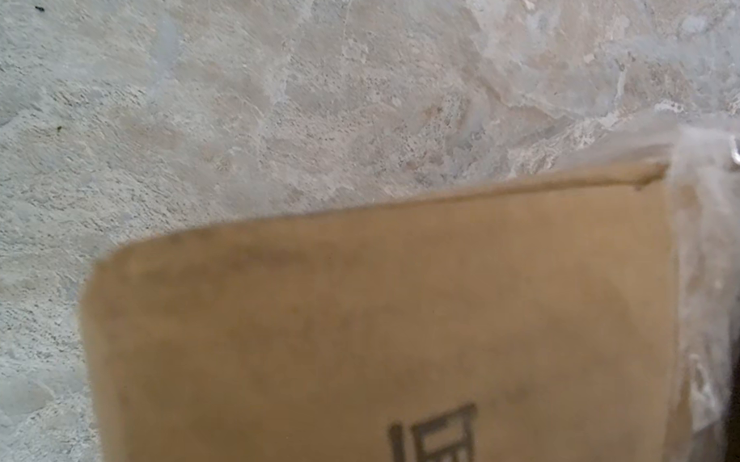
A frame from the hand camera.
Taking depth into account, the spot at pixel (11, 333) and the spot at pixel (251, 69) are 139 mm apart.
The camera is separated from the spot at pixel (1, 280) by 192 mm.
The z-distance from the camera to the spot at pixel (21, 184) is 200 mm.
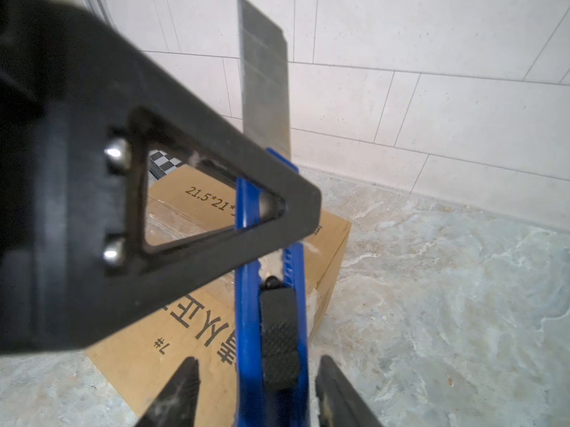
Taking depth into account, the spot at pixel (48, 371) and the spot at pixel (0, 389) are 67 mm apart.
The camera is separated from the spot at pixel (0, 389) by 279 mm.
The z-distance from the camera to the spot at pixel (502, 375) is 326 mm.
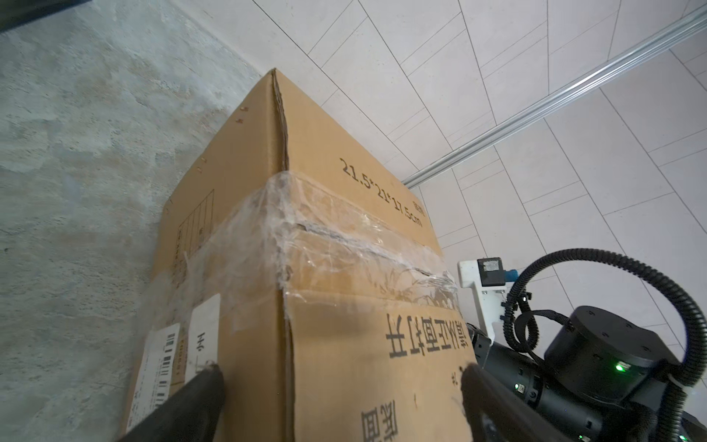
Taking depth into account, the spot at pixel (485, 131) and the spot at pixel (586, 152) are 248 mm apart.
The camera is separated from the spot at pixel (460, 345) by 194 mm.
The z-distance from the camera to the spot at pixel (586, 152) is 635 mm.
